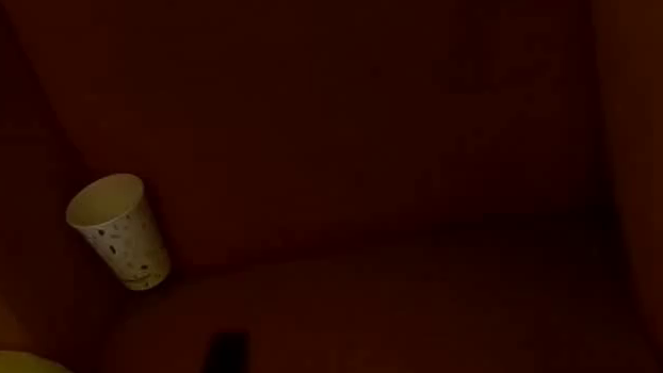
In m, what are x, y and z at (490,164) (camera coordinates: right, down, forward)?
(0.155, -0.020, 0.770)

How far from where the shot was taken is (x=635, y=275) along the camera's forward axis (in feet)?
2.20

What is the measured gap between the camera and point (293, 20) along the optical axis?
732 millimetres

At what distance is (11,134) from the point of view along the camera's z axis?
0.79 m

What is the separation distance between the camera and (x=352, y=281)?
2.639ft

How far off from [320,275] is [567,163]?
0.893ft

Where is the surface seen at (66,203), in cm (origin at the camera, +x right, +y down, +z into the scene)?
(-28.9, 1.9, 85.0)

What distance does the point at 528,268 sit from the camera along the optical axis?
2.468 ft

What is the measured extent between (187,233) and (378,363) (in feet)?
0.91

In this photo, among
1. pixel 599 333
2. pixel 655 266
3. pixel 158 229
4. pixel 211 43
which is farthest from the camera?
pixel 158 229

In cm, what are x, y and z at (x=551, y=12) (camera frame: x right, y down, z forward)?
(18.9, -14.8, 69.3)

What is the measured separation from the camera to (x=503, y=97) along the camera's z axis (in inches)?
28.98

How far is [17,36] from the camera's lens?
80.7cm

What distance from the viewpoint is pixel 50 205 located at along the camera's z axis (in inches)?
32.37

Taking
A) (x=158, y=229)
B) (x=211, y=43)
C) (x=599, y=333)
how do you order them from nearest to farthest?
(x=599, y=333) → (x=211, y=43) → (x=158, y=229)

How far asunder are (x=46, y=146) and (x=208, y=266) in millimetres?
217

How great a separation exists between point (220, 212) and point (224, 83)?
0.488 feet

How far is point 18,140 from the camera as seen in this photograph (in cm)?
79.6

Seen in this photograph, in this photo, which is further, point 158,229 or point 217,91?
point 158,229

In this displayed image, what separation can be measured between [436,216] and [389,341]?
0.15 meters

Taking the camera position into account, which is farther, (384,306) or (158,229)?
(158,229)

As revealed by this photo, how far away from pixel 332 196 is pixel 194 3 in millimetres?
231

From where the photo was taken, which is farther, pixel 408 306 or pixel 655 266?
pixel 408 306
